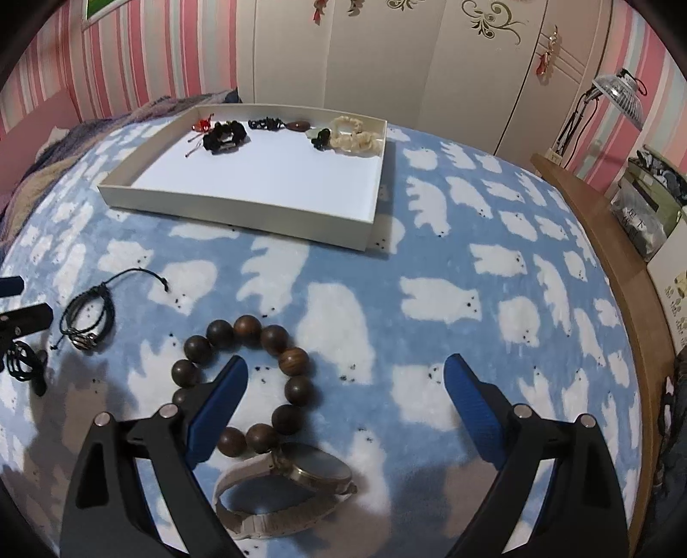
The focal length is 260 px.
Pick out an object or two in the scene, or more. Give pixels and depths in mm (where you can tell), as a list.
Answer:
- leather bracelet (88, 320)
- wooden bead ring (249, 369)
- round metal case (309, 472): 99 mm
- tray (241, 213): 207 mm

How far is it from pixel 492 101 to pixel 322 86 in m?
0.723

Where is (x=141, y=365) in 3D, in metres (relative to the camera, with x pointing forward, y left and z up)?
(0.143, 0.147, -0.061)

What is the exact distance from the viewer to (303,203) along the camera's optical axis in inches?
9.90

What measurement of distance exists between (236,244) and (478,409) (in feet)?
0.695

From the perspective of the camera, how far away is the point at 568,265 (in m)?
0.259

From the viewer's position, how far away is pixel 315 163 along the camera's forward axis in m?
0.294

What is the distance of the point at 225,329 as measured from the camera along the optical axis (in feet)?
0.520

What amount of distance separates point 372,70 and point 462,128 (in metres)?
0.460

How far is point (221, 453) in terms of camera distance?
0.124 m

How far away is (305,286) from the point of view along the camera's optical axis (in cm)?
20.0

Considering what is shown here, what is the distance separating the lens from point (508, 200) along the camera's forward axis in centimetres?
31.2

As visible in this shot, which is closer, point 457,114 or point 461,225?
point 461,225

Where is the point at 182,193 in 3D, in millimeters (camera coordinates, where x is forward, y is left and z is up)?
(196, 146, 79)

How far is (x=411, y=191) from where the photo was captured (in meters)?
0.288

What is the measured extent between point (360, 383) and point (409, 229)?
0.156m

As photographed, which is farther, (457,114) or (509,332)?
(457,114)

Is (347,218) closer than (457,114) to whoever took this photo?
Yes
